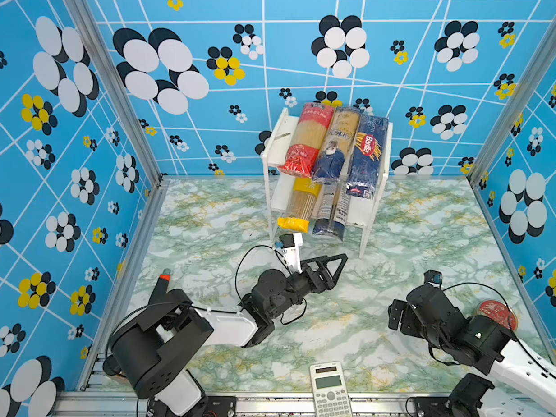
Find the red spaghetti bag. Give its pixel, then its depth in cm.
(300, 158), 74.2 cm
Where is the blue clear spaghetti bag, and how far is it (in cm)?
(332, 164), 73.8 cm
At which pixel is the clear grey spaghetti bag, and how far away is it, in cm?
(333, 211), 88.1 cm
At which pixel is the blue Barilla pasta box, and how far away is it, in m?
(371, 141), 0.784 m
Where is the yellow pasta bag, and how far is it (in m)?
(306, 190), 0.930 m
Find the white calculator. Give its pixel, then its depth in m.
(332, 406), 0.749 m
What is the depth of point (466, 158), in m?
1.20
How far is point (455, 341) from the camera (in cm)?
56.5
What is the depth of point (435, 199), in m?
1.16
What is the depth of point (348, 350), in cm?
84.7
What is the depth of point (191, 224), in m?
1.10
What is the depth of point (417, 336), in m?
0.71
